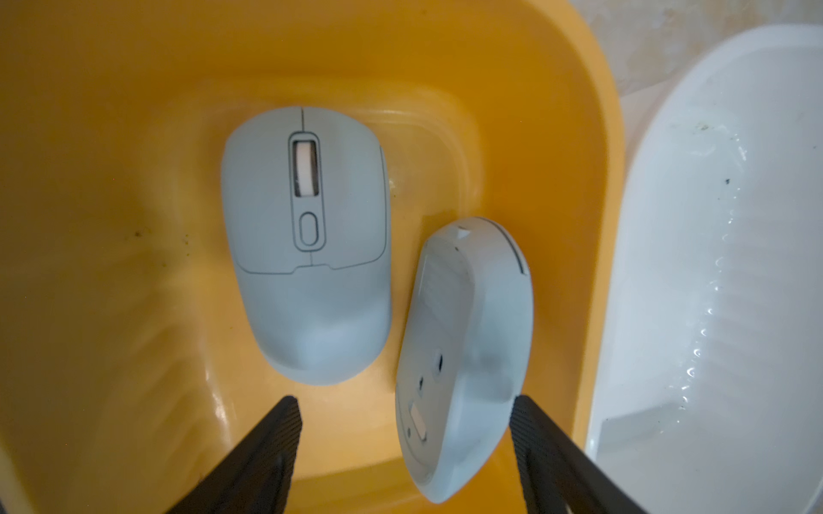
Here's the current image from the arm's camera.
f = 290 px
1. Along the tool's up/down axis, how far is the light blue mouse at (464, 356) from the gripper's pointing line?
up 1.6 centimetres
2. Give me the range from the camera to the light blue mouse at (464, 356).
about 9.6 centimetres
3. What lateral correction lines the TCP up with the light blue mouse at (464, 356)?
right 1.8 centimetres
